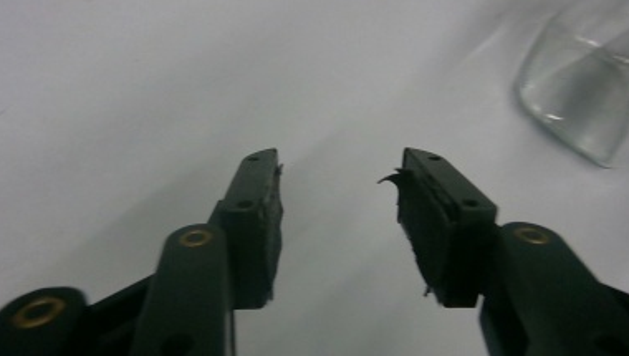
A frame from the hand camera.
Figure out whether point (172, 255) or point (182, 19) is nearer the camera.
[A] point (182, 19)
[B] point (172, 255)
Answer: [B] point (172, 255)
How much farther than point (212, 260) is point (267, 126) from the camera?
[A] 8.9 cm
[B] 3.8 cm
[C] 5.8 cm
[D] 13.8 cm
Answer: [A] 8.9 cm
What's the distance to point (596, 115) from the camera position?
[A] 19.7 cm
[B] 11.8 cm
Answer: [A] 19.7 cm
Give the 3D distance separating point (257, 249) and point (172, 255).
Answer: 1.7 cm
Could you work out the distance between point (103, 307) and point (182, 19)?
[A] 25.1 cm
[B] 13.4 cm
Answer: [B] 13.4 cm
